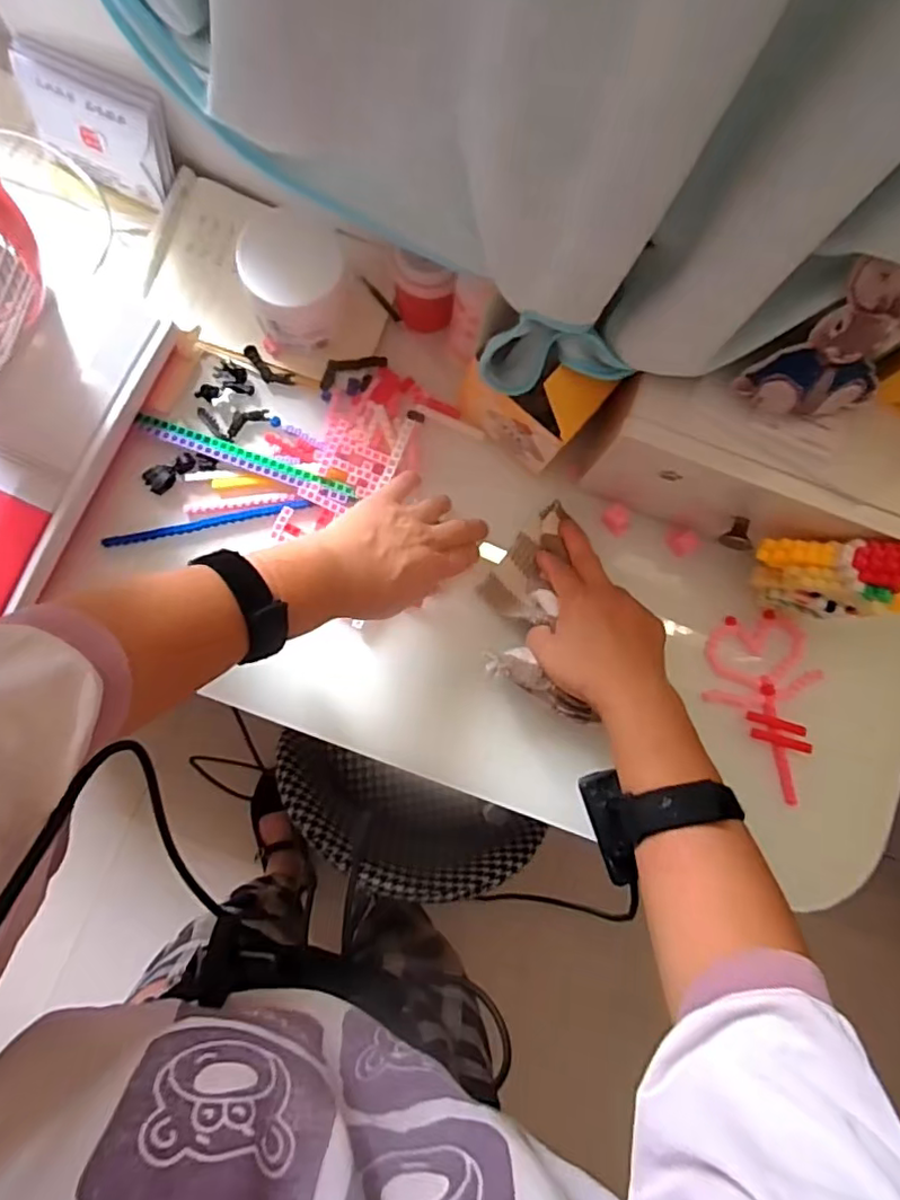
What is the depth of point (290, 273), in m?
0.457
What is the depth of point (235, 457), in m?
0.500
